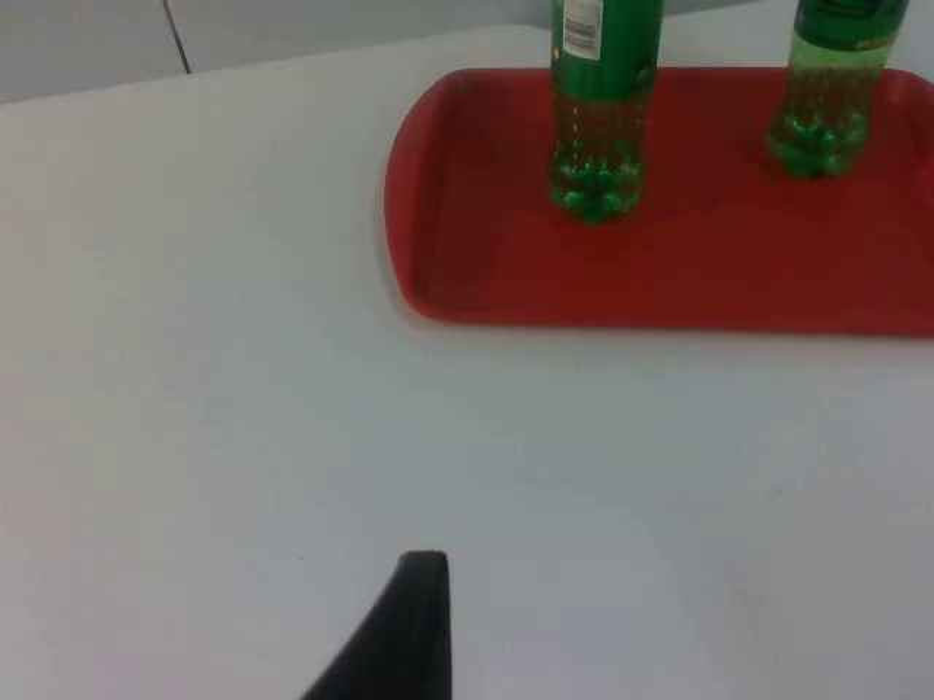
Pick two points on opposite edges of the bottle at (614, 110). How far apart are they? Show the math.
Actual span ≈ 5.4 cm
Opposite edges: (555, 109), (647, 112)
Apparent span = sqrt((647 - 555)^2 + (112 - 109)^2) = 92 px
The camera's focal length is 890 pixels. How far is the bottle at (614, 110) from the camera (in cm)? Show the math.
Distance from the camera = focal length * actual span / apparent span = 890 * 5.4 / 92 = 52.2 cm
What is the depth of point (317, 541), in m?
0.442
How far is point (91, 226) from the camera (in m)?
0.602
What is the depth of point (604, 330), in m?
0.523
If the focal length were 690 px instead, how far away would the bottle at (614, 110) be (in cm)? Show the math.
Distance from the camera = focal length * actual span / apparent span = 690 * 5.4 / 92 = 40.5 cm
